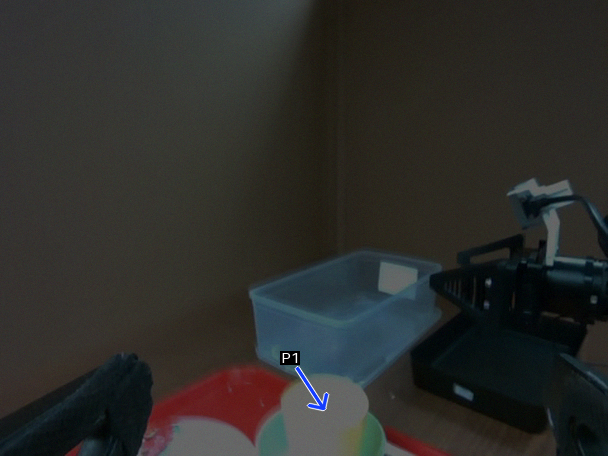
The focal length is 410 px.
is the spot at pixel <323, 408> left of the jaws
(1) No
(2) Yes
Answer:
(2)
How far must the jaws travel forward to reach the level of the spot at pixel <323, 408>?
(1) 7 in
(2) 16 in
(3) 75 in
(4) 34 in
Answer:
(1)
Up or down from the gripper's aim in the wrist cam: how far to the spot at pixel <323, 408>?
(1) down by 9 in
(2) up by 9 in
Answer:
(1)
